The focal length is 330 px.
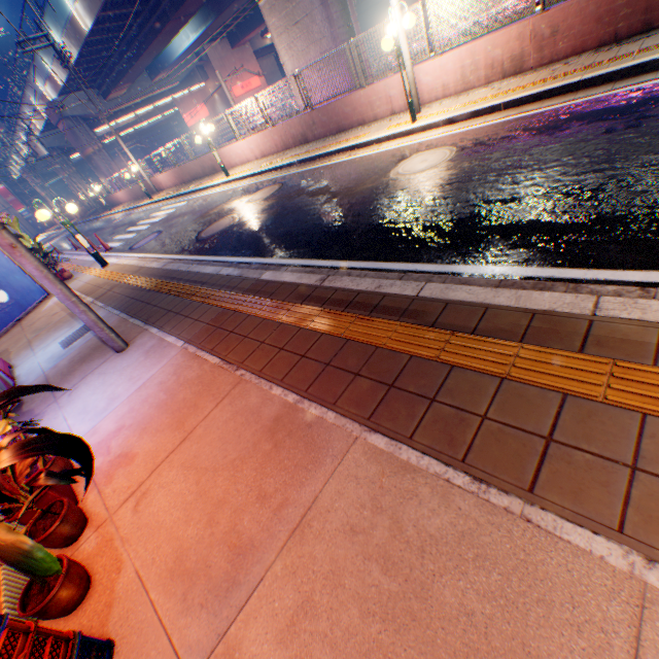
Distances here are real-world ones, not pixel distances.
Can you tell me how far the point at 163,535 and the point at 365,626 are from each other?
61.6 inches

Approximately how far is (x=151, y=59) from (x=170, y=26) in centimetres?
639

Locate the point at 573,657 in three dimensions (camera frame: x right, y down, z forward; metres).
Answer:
(0.91, 1.23, 1.24)

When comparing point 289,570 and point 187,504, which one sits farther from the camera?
point 187,504

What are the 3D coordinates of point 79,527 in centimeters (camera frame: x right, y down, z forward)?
(-197, 157, 260)

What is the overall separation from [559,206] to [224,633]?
15.9 ft

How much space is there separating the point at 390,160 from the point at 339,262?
445cm

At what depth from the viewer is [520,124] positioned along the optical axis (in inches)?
247

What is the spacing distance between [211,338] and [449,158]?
18.4ft

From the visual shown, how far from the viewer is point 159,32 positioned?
2188cm

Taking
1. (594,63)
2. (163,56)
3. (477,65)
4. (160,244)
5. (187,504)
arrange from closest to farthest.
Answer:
(187,504)
(594,63)
(477,65)
(160,244)
(163,56)

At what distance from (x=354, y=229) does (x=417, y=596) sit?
506 centimetres

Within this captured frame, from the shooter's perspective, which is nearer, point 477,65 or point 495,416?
point 495,416

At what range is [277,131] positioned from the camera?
1392cm

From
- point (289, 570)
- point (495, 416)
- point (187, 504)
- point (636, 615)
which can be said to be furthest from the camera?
point (187, 504)

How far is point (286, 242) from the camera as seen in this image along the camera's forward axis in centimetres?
647

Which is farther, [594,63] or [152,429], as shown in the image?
[594,63]

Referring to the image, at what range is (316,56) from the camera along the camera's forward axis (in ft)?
40.8

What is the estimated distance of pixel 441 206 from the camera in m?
4.98

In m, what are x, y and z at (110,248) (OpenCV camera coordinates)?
(-9.79, -3.62, 14.74)

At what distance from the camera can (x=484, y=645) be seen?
1.35 metres

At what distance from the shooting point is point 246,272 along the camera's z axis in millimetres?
5523

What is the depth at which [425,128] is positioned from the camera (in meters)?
8.34
